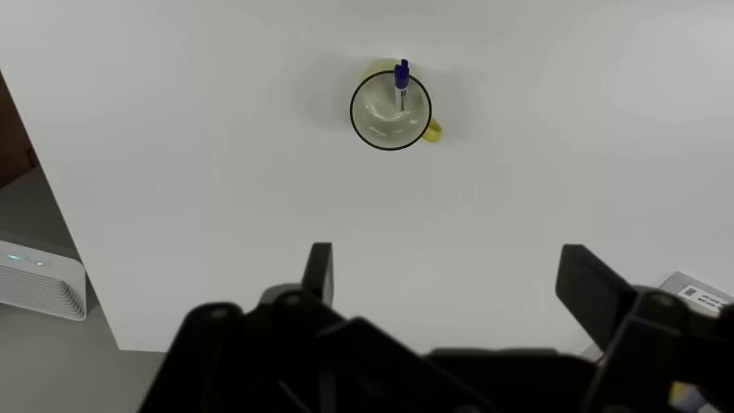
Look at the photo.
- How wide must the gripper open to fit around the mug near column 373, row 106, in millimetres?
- ~99 mm
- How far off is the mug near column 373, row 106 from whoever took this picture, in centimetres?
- ~54.8 cm
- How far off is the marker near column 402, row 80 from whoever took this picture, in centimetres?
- ~44.6 cm
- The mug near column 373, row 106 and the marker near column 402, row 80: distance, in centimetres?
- ~10.7 cm
